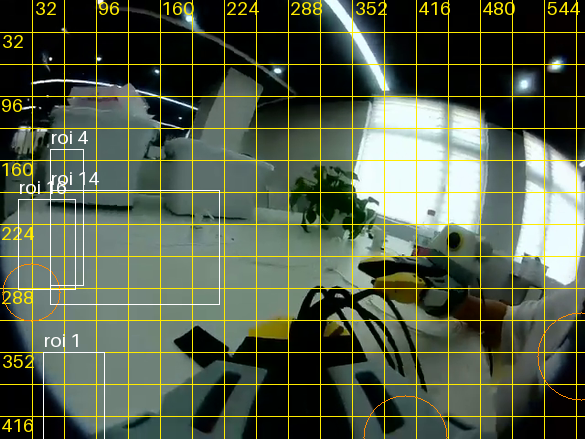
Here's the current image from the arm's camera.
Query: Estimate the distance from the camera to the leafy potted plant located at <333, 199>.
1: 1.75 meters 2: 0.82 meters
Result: 2
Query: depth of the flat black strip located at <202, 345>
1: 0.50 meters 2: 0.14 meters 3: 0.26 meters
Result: 2
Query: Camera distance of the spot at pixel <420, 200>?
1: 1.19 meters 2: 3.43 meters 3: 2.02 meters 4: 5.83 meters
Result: 3
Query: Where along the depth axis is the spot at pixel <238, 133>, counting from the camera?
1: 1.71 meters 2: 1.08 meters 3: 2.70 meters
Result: 3
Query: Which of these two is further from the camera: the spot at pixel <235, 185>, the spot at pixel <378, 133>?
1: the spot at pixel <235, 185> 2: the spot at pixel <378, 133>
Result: 2
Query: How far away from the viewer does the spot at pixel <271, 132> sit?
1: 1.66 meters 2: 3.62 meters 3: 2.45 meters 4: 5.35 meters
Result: 2
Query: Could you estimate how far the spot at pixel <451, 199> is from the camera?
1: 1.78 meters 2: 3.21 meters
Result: 1
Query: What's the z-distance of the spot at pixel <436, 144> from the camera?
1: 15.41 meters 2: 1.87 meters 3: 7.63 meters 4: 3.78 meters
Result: 2
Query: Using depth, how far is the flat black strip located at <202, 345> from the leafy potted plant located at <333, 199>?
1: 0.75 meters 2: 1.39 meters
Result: 1
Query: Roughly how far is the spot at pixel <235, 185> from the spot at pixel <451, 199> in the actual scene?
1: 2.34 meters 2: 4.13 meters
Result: 1
